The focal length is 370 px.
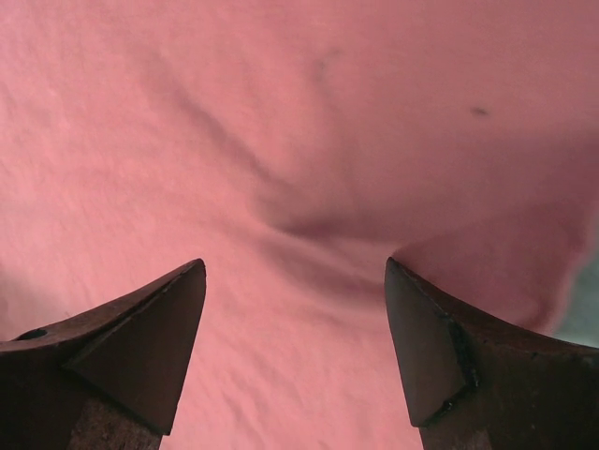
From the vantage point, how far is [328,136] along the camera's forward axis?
139 millimetres

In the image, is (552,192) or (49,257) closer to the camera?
(552,192)

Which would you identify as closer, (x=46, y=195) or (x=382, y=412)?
(x=382, y=412)

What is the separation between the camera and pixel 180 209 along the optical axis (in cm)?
19.3

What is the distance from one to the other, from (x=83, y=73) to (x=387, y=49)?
154 millimetres

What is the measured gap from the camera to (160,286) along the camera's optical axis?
0.110 metres

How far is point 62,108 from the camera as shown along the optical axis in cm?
20.2

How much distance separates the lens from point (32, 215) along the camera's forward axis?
0.875 feet

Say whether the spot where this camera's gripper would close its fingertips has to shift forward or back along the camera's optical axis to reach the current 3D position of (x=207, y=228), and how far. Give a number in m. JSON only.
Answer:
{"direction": "forward", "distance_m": 0.040}

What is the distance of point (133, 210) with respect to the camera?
0.211 metres

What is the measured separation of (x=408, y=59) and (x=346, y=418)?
18.2 cm

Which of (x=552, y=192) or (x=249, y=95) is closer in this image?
(x=552, y=192)

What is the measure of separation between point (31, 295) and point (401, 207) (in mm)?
352

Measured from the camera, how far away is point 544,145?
10.9 centimetres

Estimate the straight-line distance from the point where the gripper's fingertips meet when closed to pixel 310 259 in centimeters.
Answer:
2.0

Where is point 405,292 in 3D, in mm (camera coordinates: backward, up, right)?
(-116, -22, 31)

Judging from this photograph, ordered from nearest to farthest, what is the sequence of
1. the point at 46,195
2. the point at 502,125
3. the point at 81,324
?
1. the point at 81,324
2. the point at 502,125
3. the point at 46,195

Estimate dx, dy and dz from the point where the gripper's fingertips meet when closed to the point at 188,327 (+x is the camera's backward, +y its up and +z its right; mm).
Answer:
(22, -18, -36)

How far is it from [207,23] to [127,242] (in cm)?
14.3

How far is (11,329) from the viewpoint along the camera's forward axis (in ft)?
1.280

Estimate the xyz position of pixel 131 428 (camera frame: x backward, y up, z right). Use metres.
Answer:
(-0.088, -0.050, -0.042)

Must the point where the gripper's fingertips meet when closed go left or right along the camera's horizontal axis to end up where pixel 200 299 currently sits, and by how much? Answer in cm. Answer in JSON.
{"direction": "left", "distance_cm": 3.6}

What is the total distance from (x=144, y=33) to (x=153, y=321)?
12.6 centimetres

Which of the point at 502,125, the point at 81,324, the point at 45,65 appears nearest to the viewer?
the point at 81,324

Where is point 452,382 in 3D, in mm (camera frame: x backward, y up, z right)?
(-78, -34, 31)

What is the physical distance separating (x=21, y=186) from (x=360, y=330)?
0.254 m

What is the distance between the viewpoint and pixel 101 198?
220 mm
